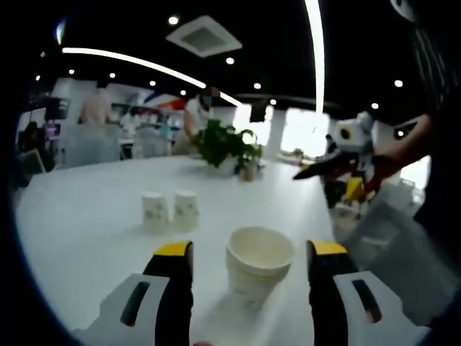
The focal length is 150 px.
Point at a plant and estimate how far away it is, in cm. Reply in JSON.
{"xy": [218, 143], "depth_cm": 73.2}
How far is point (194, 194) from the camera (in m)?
0.32
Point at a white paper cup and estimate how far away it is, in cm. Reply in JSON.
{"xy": [155, 218], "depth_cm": 26.2}
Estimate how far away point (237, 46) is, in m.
1.72
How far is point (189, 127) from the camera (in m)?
1.38
